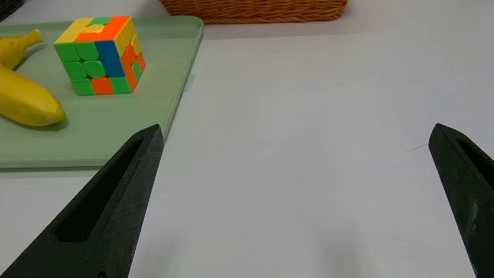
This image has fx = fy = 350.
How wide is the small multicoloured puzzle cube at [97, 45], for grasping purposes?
roughly 75 mm
